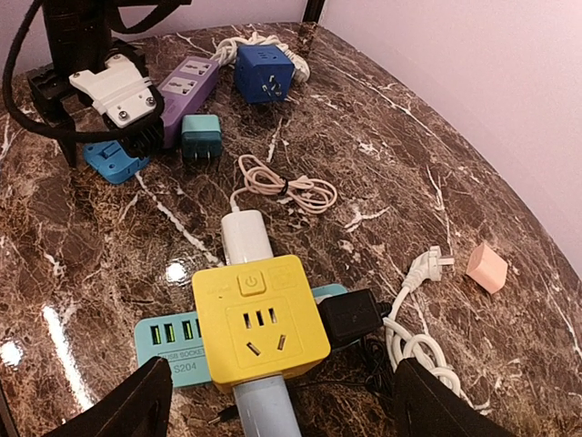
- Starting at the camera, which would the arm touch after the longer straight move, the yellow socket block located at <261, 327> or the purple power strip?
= the purple power strip
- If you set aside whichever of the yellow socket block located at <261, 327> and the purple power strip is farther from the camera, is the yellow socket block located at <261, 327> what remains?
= yes
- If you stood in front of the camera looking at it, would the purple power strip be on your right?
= yes
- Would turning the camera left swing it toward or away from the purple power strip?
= toward
